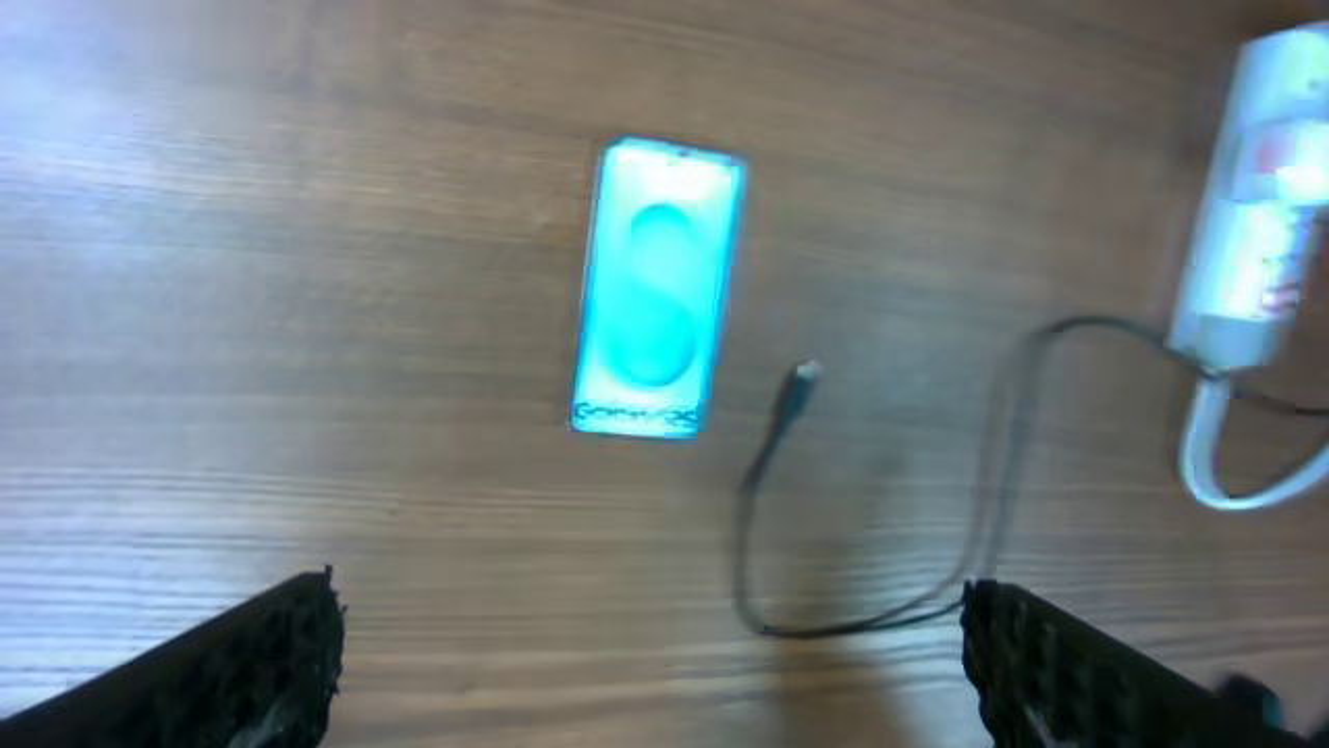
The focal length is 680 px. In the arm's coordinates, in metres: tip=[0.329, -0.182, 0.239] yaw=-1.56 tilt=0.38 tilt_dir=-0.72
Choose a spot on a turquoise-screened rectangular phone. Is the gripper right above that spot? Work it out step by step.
Turquoise-screened rectangular phone: pixel (661, 239)
Spot straight below the gripper: (533, 353)
Gap right in the image: about 0.064 m
Gap up in the image: about 0.057 m
Image right, in the arm's axes = (cos(yaw), sin(yaw)) = (cos(-1.56), sin(-1.56)) = (0.011, -1.000)
Image up, in the arm's axes = (-sin(yaw), cos(yaw)) = (1.000, 0.011)
Move = gap right * image right + gap up * image up = 0.064 * (0.011, -1.000) + 0.057 * (1.000, 0.011) = (0.058, -0.063) m
Goal = tip + move = (0.329, -0.182) + (0.058, -0.063) = (0.387, -0.245) m
Distance to move = sqrt(0.058^2 + (-0.063)^2) = 0.086 m
Lined up (within 0.02 m)? 0.086 >= 0.02, so no
